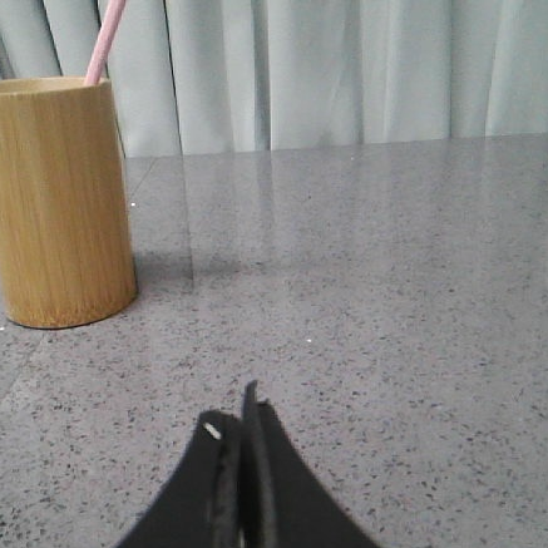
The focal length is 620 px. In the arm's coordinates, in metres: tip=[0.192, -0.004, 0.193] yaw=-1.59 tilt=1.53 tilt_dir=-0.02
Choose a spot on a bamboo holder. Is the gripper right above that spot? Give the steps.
Bamboo holder: pixel (43, 141)
Spot straight below the gripper: below the picture
Error right in the picture ≈ -0.093 m
Error up in the picture ≈ 0.219 m
Picture right, in the arm's axes = (cos(yaw), sin(yaw)) = (cos(-1.59), sin(-1.59)) = (-0.019, -1.000)
Picture up, in the arm's axes = (-sin(yaw), cos(yaw)) = (1.000, -0.019)
Move = error right × picture right + error up × picture up = -0.093 × (-0.019, -1.000) + 0.219 × (1.000, -0.019) = (0.221, 0.089) m
Target = tip + move = (0.192, -0.004) + (0.221, 0.089) = (0.413, 0.085) m
Length of the move = √(0.221² + 0.089²) = 0.238 m
Lined up (within 0.02 m)? 0.238 ≥ 0.02, so no
